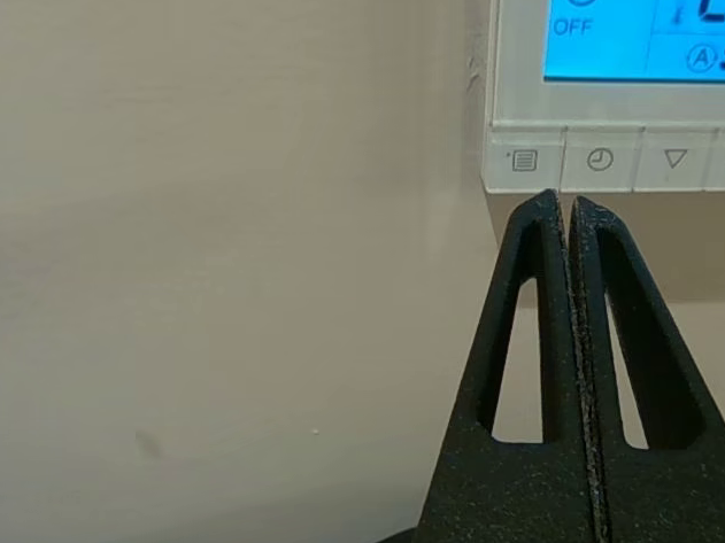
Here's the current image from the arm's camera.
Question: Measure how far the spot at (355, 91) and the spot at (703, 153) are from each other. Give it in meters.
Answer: 0.075 m

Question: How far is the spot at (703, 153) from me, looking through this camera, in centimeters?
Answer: 14.7 cm

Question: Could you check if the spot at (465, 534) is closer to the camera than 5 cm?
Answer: no

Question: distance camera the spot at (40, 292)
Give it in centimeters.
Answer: 19.5 cm

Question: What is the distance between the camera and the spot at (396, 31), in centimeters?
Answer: 15.3 cm

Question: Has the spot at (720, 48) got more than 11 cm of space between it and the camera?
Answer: yes

